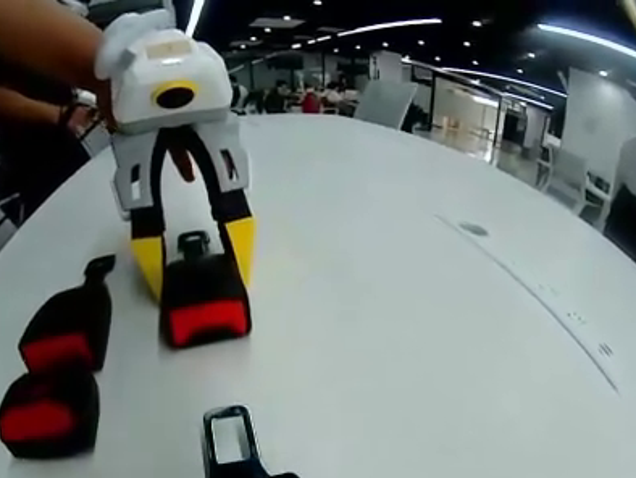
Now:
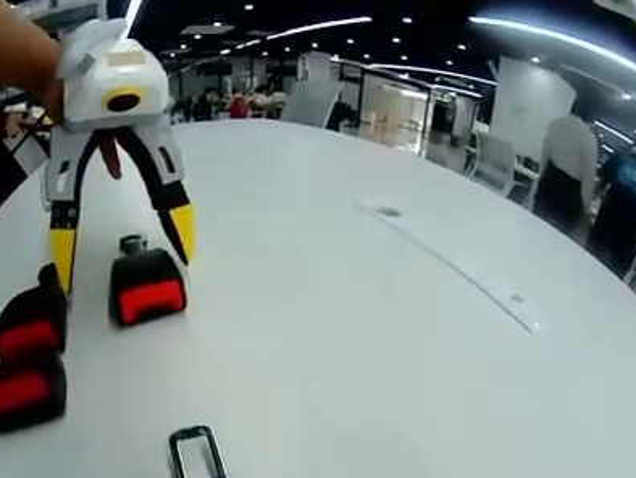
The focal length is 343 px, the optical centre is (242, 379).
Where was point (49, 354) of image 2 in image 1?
[83, 373]
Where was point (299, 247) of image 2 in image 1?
[379, 265]
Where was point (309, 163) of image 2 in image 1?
[386, 167]
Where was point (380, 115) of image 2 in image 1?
[451, 120]
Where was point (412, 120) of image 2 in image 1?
[483, 127]
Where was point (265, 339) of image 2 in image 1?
[337, 383]
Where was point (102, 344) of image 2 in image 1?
[149, 365]
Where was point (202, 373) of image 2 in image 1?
[259, 420]
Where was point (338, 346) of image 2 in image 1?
[420, 399]
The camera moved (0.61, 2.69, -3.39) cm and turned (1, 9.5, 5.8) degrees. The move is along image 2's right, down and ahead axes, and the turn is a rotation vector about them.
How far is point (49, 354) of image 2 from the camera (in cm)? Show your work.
In image 1: (83, 373)
Lens distortion: too large to triangulate
Depth ≈ 18.6 cm
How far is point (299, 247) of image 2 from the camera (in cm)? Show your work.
In image 1: (379, 265)
Lens distortion: too large to triangulate
Depth ≈ 31.2 cm
